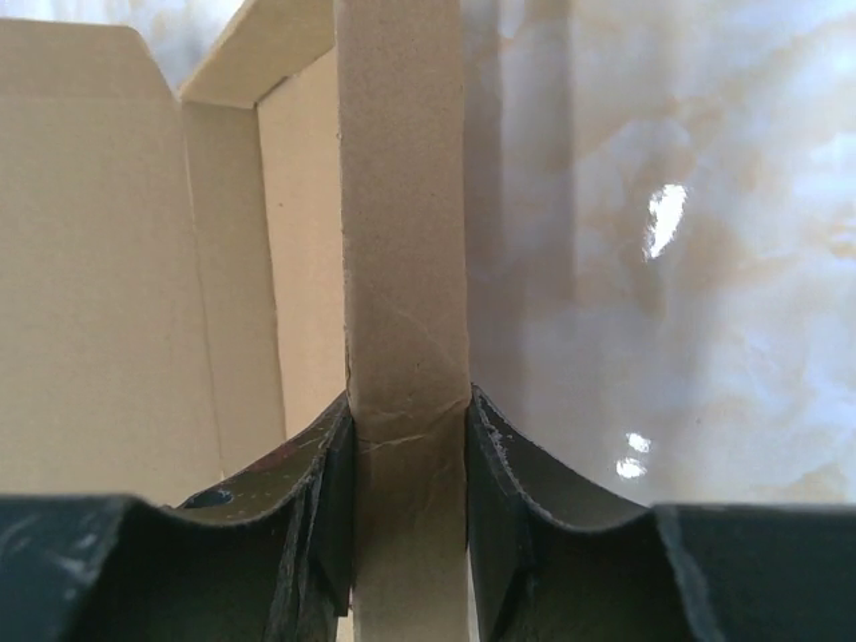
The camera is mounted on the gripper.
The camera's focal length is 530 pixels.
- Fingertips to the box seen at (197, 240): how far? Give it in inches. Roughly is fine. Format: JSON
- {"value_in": 6}
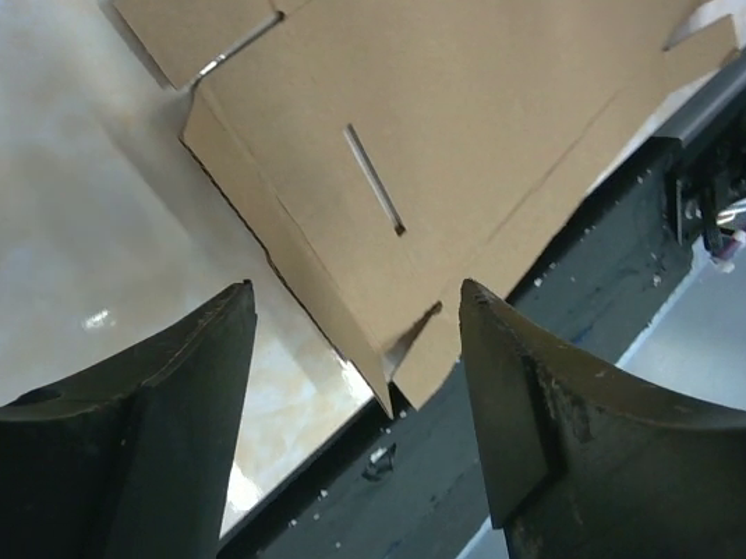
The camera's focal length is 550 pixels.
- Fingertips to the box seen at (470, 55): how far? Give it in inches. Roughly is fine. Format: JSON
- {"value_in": 4}
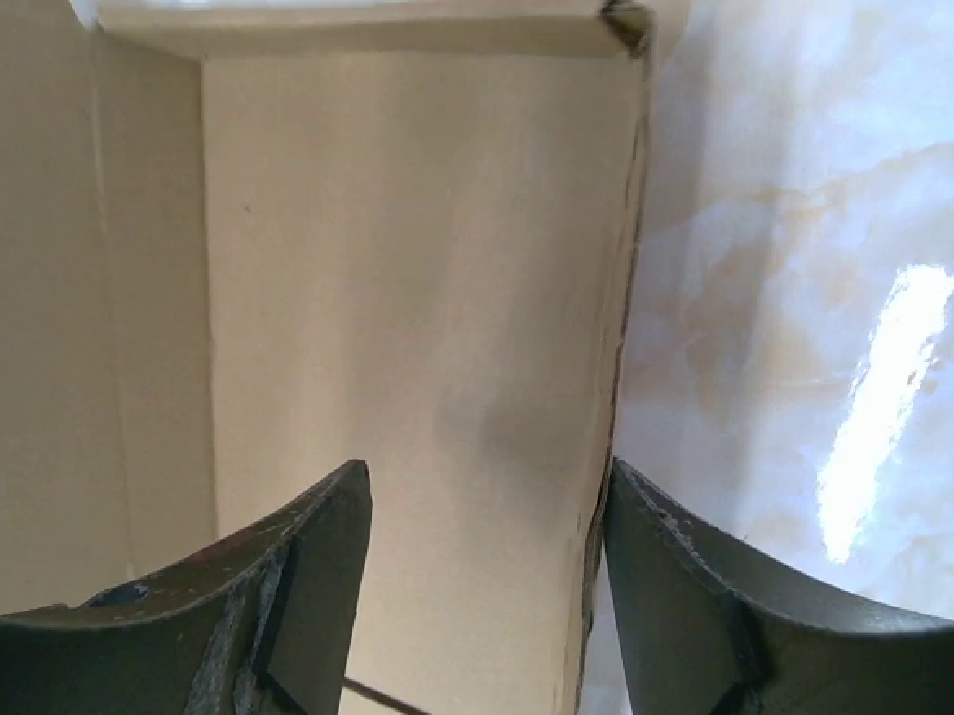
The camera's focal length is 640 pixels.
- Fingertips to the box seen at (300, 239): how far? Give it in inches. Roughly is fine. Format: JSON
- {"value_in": 4}
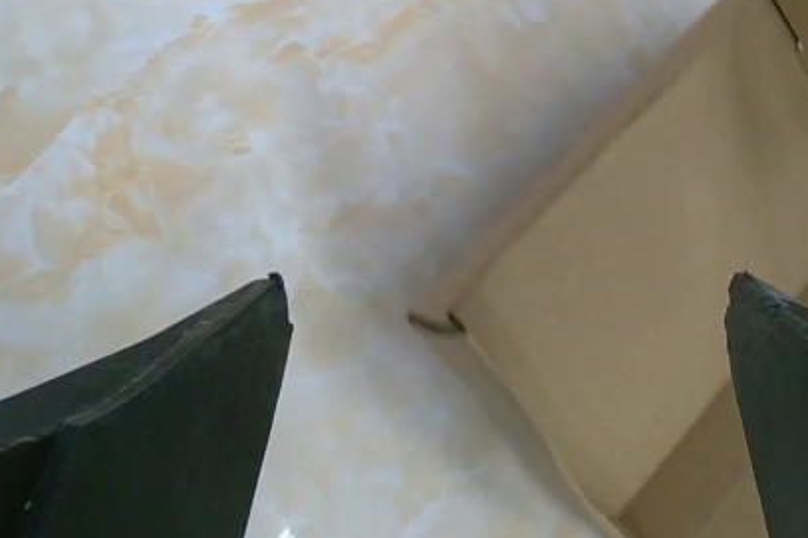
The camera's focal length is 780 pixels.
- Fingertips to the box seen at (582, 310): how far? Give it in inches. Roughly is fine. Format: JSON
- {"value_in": 5}
